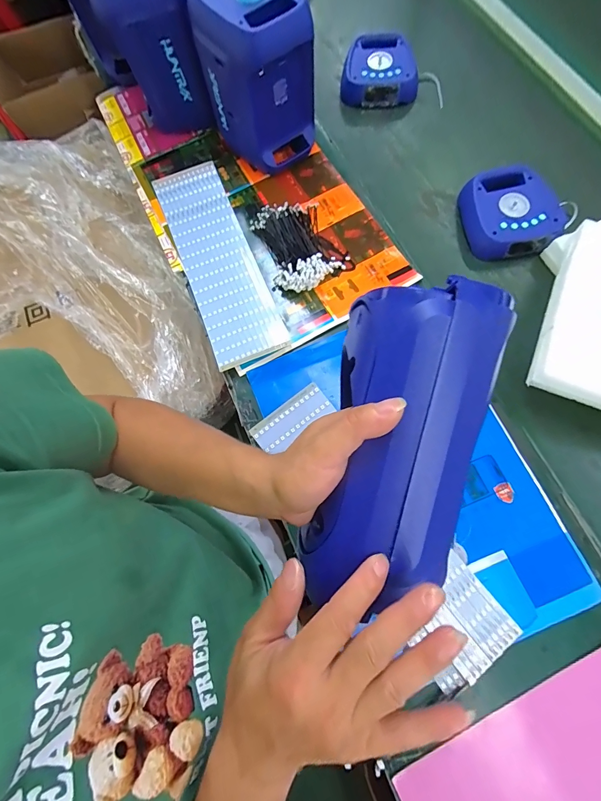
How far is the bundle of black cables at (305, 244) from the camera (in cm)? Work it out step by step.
Edge pixels: (263, 206), (309, 291)
Real size ≈ 18.2 cm
Apparent size = √((309 − 263)² + (291 − 206)²) = 97 px
Focal length ≈ 360 px
Depth = focal length × real size / apparent size = 360 × 18.2 / 97 = 67.5 cm
